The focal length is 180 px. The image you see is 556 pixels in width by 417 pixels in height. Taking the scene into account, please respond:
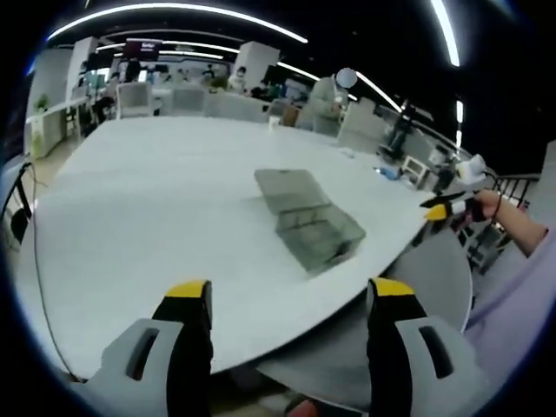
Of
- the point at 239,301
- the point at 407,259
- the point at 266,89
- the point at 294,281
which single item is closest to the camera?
the point at 239,301

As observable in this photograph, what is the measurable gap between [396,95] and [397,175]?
15.662 feet

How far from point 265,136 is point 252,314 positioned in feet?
3.006

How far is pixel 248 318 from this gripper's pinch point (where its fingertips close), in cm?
14.1

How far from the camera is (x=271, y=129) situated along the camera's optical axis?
1.179 metres

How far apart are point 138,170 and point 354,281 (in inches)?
23.12

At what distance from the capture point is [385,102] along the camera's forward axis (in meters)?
4.382

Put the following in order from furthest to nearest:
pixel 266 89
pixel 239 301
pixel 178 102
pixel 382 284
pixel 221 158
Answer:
pixel 266 89 → pixel 178 102 → pixel 221 158 → pixel 239 301 → pixel 382 284

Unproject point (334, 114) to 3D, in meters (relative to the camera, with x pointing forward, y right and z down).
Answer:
(1.598, 0.470, -0.848)

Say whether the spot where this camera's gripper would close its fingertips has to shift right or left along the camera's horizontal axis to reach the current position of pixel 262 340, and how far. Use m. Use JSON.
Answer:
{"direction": "left", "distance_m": 0.026}

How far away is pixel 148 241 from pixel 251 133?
83.4 cm

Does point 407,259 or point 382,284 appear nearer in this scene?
point 382,284

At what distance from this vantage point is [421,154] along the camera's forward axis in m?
4.114

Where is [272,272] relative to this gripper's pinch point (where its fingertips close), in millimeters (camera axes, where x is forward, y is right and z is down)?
(161, -18, 63)

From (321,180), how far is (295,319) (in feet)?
1.728

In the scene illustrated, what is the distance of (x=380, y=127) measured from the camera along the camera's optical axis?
1.508 meters

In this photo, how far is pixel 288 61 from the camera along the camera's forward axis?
4.469 meters

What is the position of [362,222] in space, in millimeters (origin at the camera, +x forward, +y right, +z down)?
(507, 227, 59)

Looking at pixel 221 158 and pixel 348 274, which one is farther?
pixel 221 158

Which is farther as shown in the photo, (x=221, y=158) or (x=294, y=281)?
(x=221, y=158)

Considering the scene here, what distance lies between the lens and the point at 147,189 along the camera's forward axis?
13.45 inches

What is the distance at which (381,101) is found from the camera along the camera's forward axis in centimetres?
441.8

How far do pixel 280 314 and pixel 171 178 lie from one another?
1.314 feet

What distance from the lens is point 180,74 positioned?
13.466 ft

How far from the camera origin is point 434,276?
0.240 metres

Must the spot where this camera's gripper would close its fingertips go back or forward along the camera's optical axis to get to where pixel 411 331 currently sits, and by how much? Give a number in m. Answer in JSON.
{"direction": "back", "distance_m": 0.076}

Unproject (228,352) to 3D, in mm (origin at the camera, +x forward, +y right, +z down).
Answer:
(159, -68, 178)
